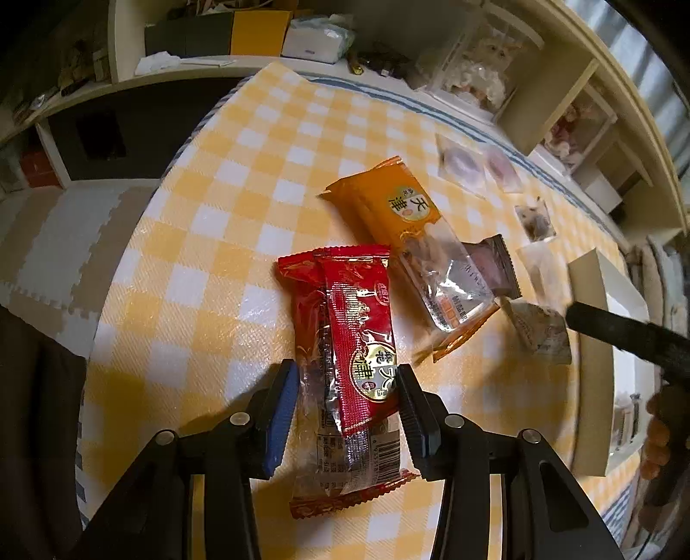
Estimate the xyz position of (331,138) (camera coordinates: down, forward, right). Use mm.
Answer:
(-136, 205, -12)

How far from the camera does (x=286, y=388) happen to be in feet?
0.31

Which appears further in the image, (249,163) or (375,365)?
(249,163)

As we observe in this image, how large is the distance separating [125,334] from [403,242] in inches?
6.34

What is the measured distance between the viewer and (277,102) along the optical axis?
0.641 ft

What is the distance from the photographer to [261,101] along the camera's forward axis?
0.613 feet

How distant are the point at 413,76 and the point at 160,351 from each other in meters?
0.48

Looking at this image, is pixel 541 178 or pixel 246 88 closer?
pixel 246 88

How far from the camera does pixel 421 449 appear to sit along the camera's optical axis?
0.223 feet

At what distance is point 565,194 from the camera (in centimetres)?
32.5

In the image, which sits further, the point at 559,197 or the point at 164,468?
the point at 559,197

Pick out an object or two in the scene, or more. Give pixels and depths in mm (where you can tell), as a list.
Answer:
- red snack packet [345,358]: 105 mm
- counter [207,241]: 140 mm
- white box [600,280]
- orange snack packet [410,241]: 157 mm
- shelf [206,70]
- brown packet [496,269]: 196 mm

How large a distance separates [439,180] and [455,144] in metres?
0.08

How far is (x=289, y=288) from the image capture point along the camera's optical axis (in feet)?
0.48

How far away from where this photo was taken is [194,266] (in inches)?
5.24

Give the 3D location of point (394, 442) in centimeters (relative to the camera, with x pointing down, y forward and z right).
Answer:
(5.5, 9.7, 1.9)

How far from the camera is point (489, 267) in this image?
0.19 meters

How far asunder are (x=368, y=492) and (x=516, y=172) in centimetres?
37.5
